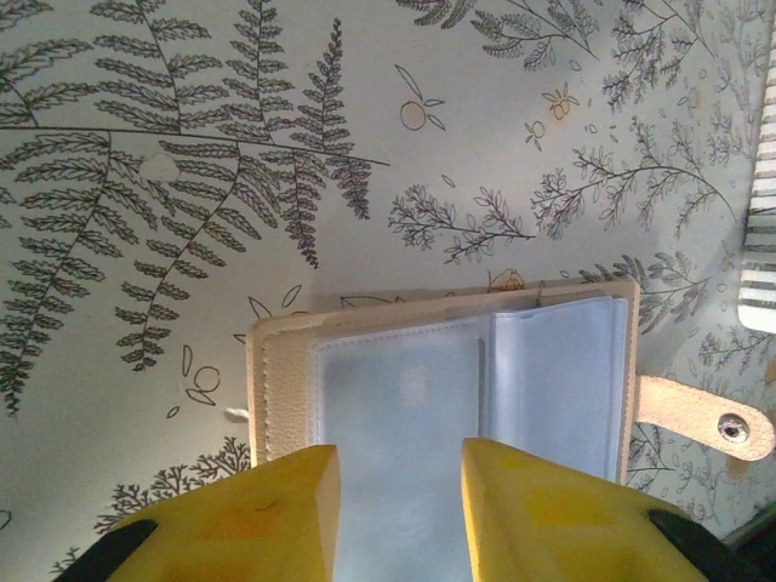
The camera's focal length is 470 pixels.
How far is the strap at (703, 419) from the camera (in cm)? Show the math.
Actual size ≈ 2.1 cm
Endpoints: (696, 441), (712, 393)
Apparent size = √((712 − 696)² + (441 − 393)²) = 51 px
Depth = focal length × actual size ÷ apparent size = 470 × 2.1 ÷ 51 = 19.4 cm
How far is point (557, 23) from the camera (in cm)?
16.0
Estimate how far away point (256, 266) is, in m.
0.11
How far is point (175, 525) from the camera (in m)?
0.06
